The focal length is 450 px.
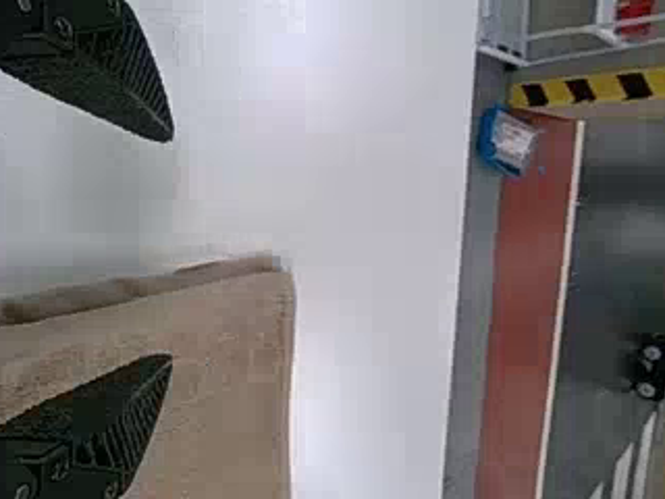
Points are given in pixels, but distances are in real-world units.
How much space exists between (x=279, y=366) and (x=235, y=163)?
13.6cm

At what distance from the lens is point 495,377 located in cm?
228.2

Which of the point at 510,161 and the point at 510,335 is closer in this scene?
the point at 510,161

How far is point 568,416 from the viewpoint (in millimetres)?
3196

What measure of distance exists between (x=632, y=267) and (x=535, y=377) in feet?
6.228

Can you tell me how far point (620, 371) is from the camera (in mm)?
4009

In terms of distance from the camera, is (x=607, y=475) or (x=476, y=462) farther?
(x=607, y=475)

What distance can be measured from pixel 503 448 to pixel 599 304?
151.5cm

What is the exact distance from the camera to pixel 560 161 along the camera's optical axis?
7.996 ft

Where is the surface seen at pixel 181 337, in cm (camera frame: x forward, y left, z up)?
(25.6, 8.5, -5.0)

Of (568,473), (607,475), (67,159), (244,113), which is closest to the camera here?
(67,159)

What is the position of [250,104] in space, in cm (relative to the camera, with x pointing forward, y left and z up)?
(27.1, 4.9, 8.7)

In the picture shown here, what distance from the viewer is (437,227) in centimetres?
39.9

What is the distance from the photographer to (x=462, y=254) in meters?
1.897

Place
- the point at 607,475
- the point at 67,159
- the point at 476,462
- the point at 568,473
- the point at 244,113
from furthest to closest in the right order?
1. the point at 607,475
2. the point at 568,473
3. the point at 476,462
4. the point at 244,113
5. the point at 67,159

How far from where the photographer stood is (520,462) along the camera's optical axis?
270.2cm

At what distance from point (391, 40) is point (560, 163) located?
2.456 metres

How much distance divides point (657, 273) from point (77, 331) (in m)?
5.463

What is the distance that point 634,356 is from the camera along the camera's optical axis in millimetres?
4334

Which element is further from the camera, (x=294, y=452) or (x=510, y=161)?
(x=510, y=161)

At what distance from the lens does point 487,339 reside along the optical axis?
216.2 cm

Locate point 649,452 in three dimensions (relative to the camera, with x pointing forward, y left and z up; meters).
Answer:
(5.356, -3.894, -2.493)

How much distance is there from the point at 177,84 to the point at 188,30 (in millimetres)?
29
